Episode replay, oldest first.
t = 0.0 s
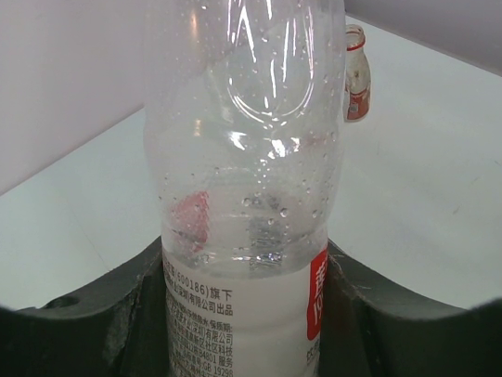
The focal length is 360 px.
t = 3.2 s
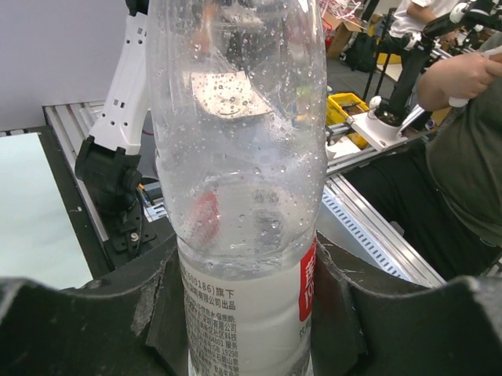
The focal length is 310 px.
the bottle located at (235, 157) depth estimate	8.1 cm
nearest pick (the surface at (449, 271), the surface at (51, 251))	The surface at (51, 251)
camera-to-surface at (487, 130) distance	70.3 cm
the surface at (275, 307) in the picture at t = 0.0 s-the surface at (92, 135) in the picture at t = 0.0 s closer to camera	The surface at (275, 307) in the picture at t = 0.0 s
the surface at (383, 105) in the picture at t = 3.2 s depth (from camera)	91.8 cm
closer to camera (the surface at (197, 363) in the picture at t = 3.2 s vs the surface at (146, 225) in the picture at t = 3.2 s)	The surface at (197, 363) in the picture at t = 3.2 s
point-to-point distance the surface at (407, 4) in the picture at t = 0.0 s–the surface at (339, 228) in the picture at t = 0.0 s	52.9 cm
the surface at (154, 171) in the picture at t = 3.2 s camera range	64.7 cm
